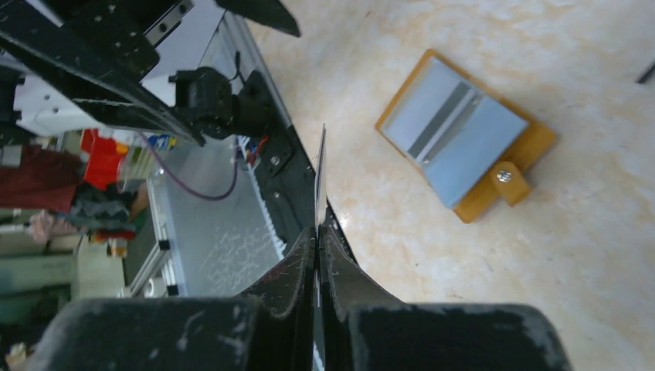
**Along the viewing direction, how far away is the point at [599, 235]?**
24.6 centimeters

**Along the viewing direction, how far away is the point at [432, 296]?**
33.7 centimeters

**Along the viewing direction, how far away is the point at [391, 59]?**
39.0 centimeters

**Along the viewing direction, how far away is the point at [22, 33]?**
14.5 centimeters

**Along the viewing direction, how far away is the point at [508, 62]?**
29.7 centimeters

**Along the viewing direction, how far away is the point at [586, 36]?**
25.8 centimeters

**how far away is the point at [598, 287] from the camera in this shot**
24.5 centimeters

